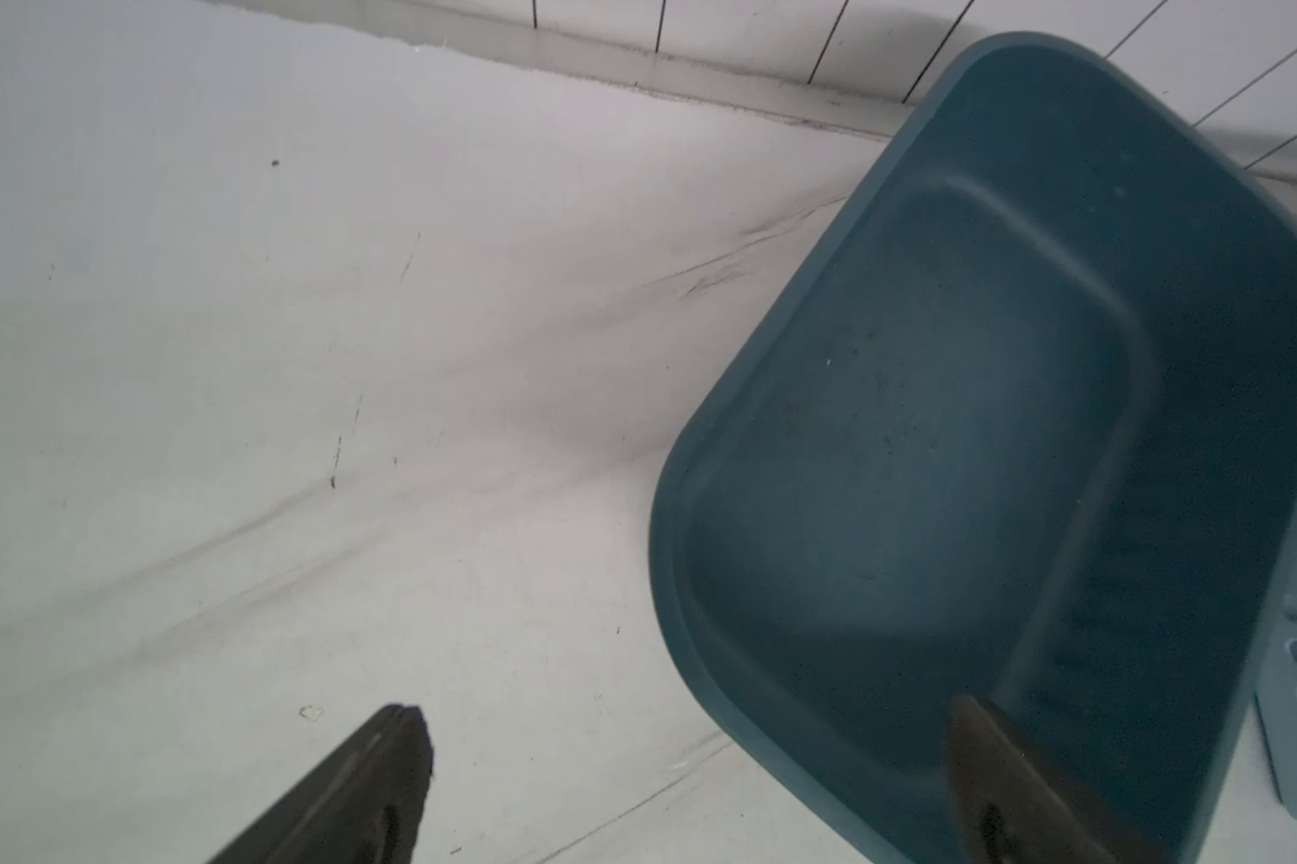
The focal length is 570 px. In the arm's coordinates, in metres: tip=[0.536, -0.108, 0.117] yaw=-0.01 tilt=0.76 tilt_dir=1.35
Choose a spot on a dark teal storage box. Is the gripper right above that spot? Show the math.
Dark teal storage box: at (982, 475)
Spot straight below the gripper: (603, 646)
Offset right in the picture ~ 0.147 m
Offset up in the picture ~ 0.057 m
Picture right, in the arm's axes = (cos(yaw), sin(yaw)) = (cos(-0.01), sin(-0.01)) = (1.000, -0.010)
Picture up, in the arm's axes = (-sin(yaw), cos(yaw)) = (0.010, 1.000)
Move = offset right * picture right + offset up * picture up = 0.147 * (1.000, -0.010) + 0.057 * (0.010, 1.000) = (0.148, 0.056) m
Goal = tip + move = (0.536, -0.108) + (0.148, 0.056) = (0.684, -0.052) m
Distance to move = sqrt(0.148**2 + 0.056**2) = 0.158 m
Lined up (within 0.02 m)? 0.158 >= 0.02, so no
